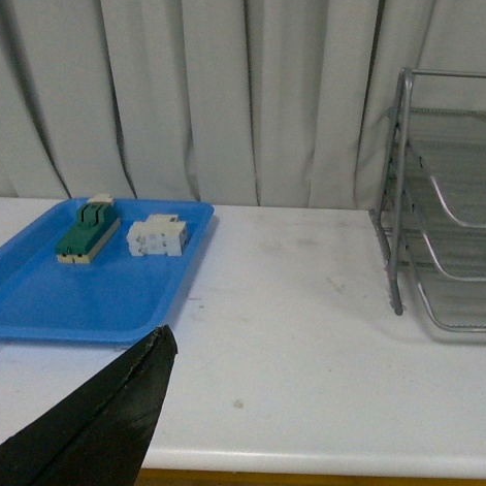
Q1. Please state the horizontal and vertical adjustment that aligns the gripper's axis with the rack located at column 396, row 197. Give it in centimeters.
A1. Right: 11.6cm, then down: 13.8cm

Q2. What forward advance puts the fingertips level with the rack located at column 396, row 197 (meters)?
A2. Roughly 0.400m

